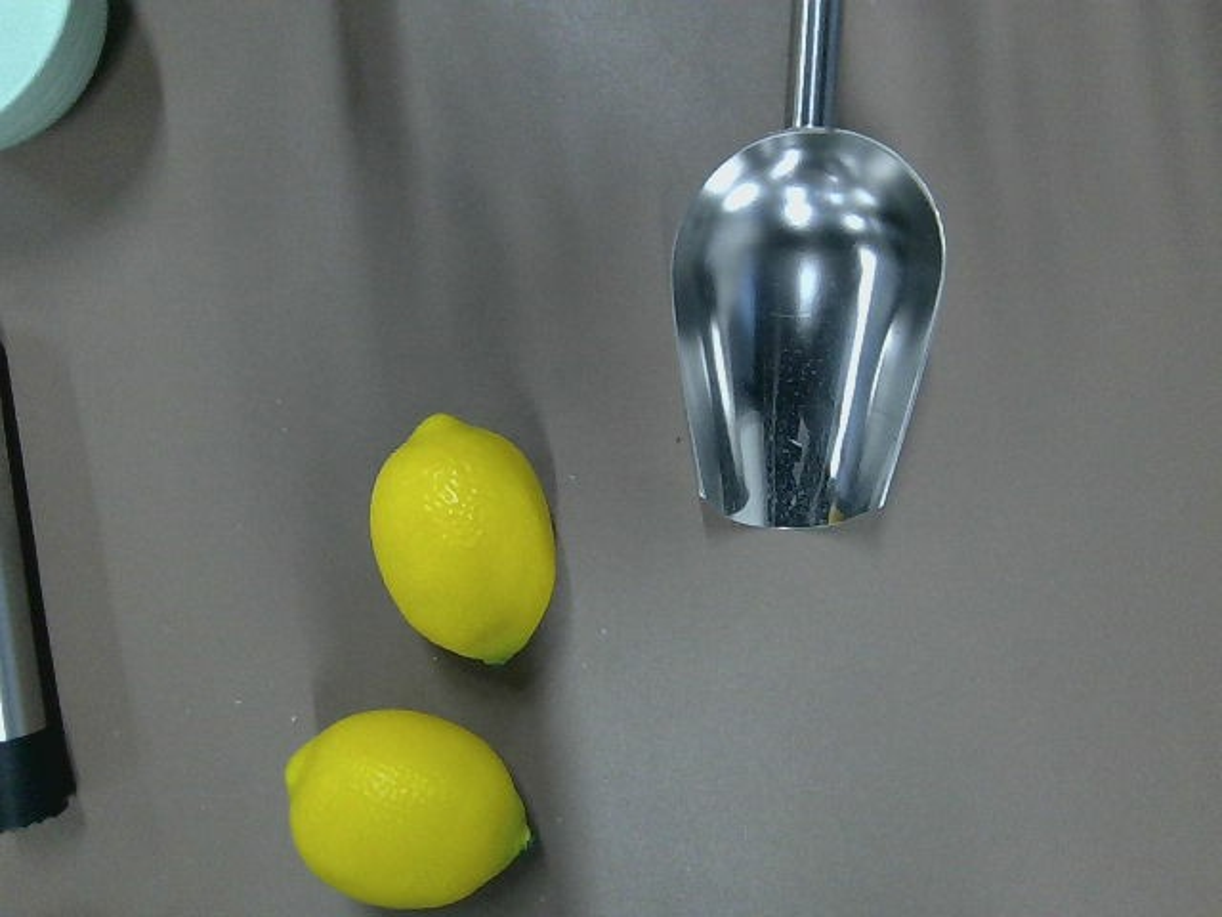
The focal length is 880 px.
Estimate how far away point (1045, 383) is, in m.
0.35
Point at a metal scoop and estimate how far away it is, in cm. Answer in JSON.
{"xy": [808, 247], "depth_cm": 31.8}
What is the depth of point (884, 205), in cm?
31.2
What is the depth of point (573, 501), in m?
0.36
